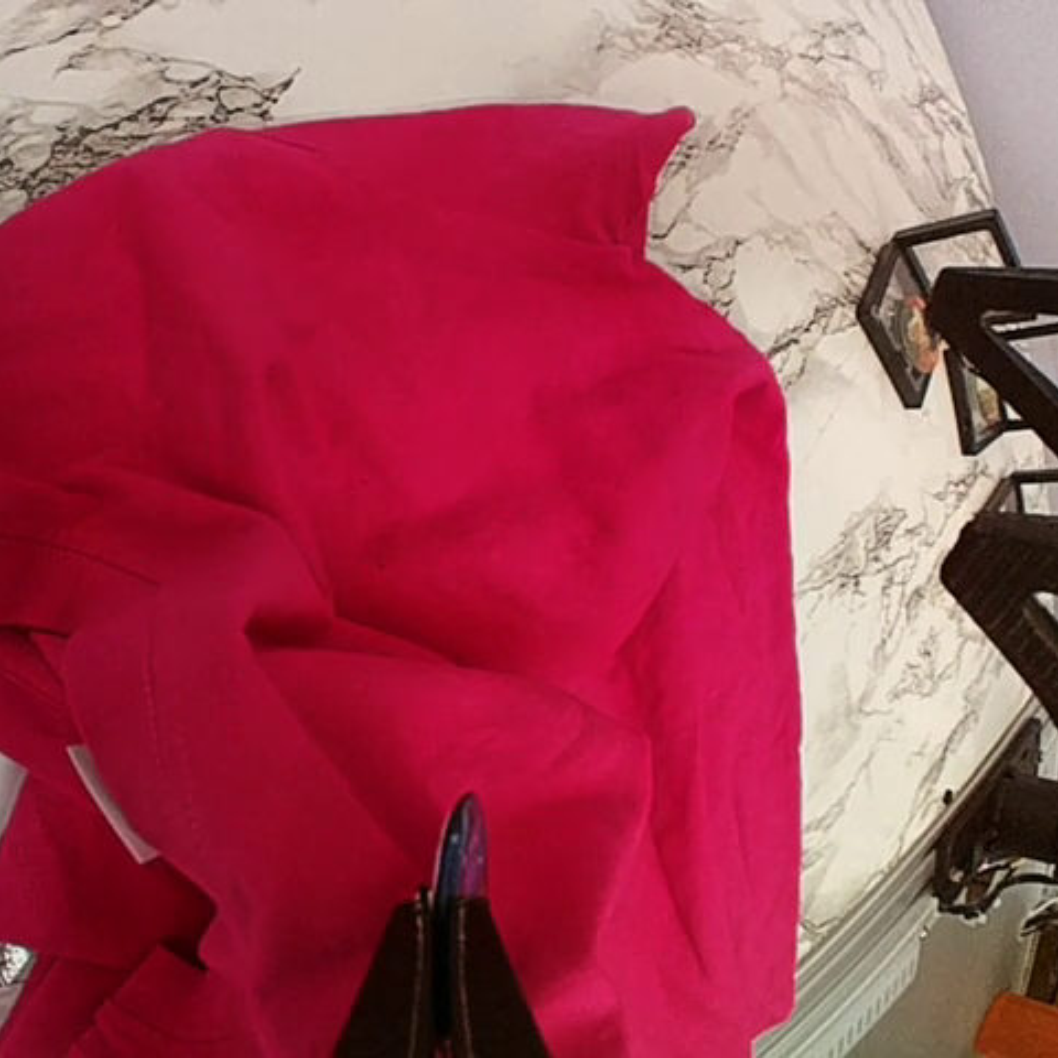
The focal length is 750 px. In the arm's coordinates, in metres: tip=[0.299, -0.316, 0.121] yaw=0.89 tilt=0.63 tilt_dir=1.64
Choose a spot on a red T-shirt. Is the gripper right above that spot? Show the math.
Red T-shirt: at (311, 474)
Where the gripper would land: (245, 738)
Error right in the picture ≈ 0.019 m
Error up in the picture ≈ 0.071 m
Picture right, in the arm's axes = (cos(yaw), sin(yaw)) = (cos(0.89), sin(0.89)) = (0.629, 0.777)
Picture up, in the arm's axes = (-sin(yaw), cos(yaw)) = (-0.777, 0.629)
Move = error right * picture right + error up * picture up = 0.019 * (0.629, 0.777) + 0.071 * (-0.777, 0.629) = (-0.043, 0.059) m
Goal = tip + move = (0.299, -0.316) + (-0.043, 0.059) = (0.256, -0.257) m
Length of the move = sqrt((-0.043)^2 + 0.059^2) = 0.073 m
Lined up (within 0.02 m)? 0.073 >= 0.02, so no
